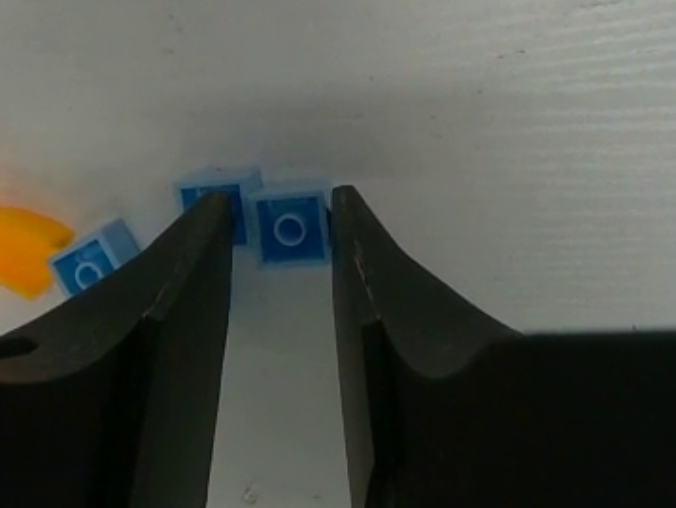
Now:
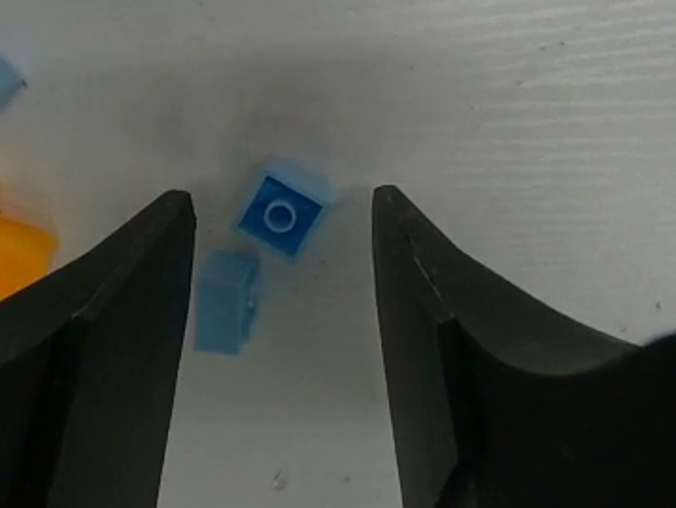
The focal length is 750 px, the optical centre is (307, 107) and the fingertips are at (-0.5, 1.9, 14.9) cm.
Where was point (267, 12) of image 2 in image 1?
[232, 22]
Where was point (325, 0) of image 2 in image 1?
[287, 11]
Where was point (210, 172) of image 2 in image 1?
[191, 175]
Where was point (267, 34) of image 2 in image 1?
[234, 44]
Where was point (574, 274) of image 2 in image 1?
[545, 289]
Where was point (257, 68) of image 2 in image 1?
[227, 76]
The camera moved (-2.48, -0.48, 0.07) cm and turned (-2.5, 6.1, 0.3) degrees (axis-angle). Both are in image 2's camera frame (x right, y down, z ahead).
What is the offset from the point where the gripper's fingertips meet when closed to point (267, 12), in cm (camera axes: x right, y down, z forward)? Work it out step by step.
Match in image 1: (232, 22)
Lens distortion: small
With the camera's turn undone = (232, 22) rotated by (2.5, -6.1, -0.3) degrees = (149, -12)
Disparity in x = 149 − 267 = -118 px
Pixels from centre = 149 − 307 = -158 px
Depth = (focal length × move right − pixels from centre × move ahead) ÷ disparity = (750 × (-2.48) − (-158) × 0.07) ÷ (-118) = (-1860 − (-11.06)) ÷ (-118) = -1848.94 ÷ (-118) = 15.7 cm
Right of the camera = (x − centre x) × depth ÷ focal length = (267 − 307) × 15.7 ÷ 750 = -0.8 cm
Down from the camera = (y − centre y) × depth ÷ focal length = (12 − 107) × 15.7 ÷ 750 = -2.0 cm
Offset = (right, down, depth) − fingertips = (-0.8, -2.0, 15.7) − (-0.5, 1.9, 14.9) = (-0.3, -3.9, 0.8) cm
If I closed now, would that point be between the fingertips? no
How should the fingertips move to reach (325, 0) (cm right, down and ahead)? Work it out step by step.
Match in image 1: (287, 11)
Lens distortion: small
With the camera's turn undone = (287, 11) rotated by (2.5, -6.1, -0.3) degrees = (206, -23)
Disparity in x = 206 − 325 = -119 px
Pixels from centre = 206 − 307 = -101 px
Depth = (focal length × move right − pixels from centre × move ahead) ÷ disparity = (750 × (-2.48) − (-101) × 0.07) ÷ (-119) = (-1860 − (-7.07)) ÷ (-119) = -1852.93 ÷ (-119) = 15.6 cm
Right of the camera = (x − centre x) × depth ÷ focal length = (325 − 307) × 15.6 ÷ 750 = 0.4 cm
Down from the camera = (y − centre y) × depth ÷ focal length = (0 − 107) × 15.6 ÷ 750 = -2.2 cm
Offset = (right, down, depth) − fingertips = (0.4, -2.2, 15.6) − (-0.5, 1.9, 14.9) = (0.9, -4.1, 0.7) cm
If I closed now, would that point be between the fingertips? no
